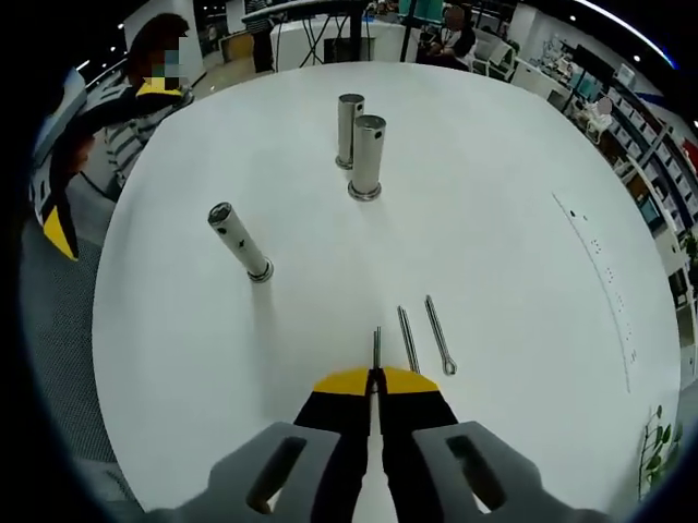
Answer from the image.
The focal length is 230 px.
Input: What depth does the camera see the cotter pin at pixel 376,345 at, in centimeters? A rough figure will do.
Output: 13 centimeters
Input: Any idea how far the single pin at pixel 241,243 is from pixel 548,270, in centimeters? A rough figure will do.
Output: 23 centimeters
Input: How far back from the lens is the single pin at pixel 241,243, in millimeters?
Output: 106 millimeters
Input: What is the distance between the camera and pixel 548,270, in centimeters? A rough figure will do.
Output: 16 centimeters
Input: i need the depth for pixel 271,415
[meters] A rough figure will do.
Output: 0.11 meters
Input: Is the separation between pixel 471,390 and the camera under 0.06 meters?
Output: no
